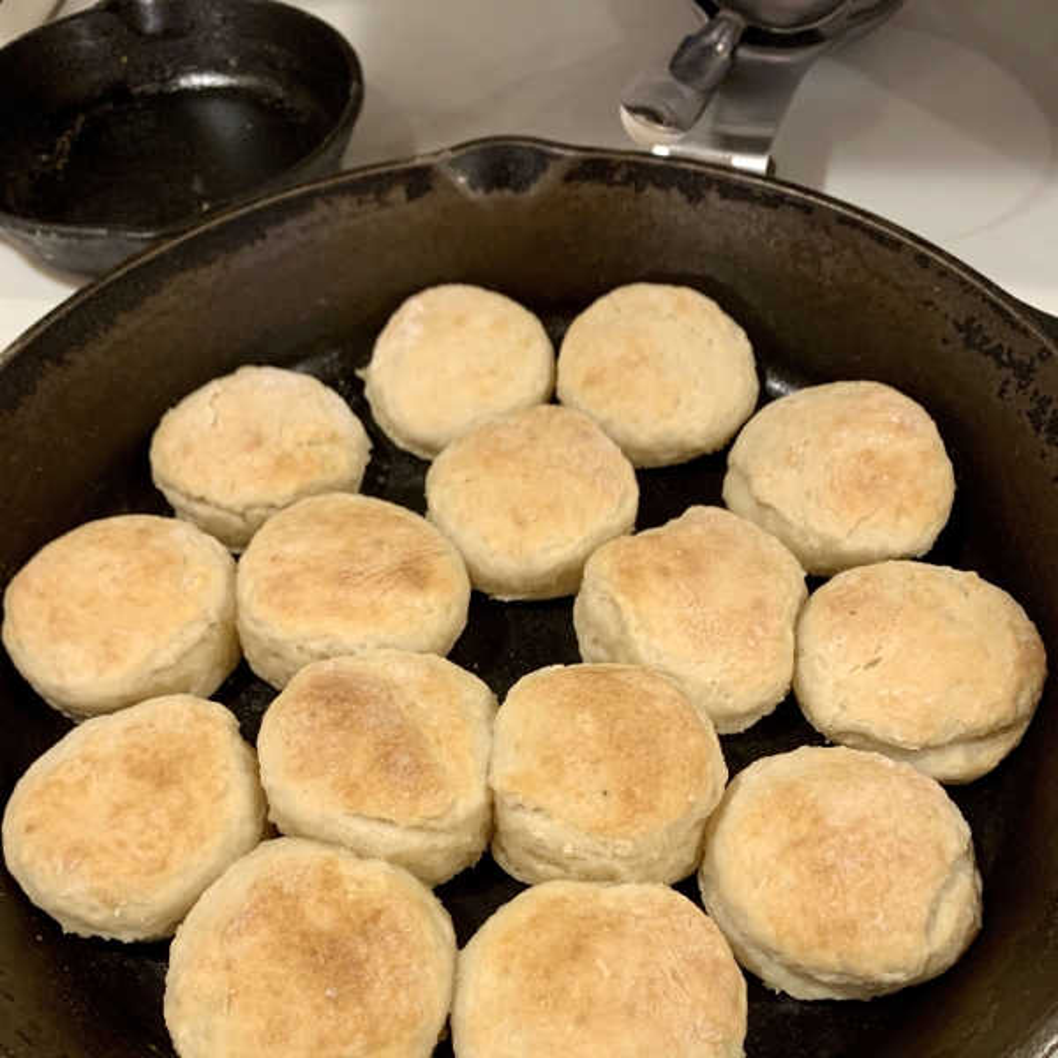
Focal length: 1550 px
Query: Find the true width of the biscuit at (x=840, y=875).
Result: I'd estimate 0.06 meters.
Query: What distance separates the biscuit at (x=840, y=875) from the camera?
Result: Depth: 0.34 meters.
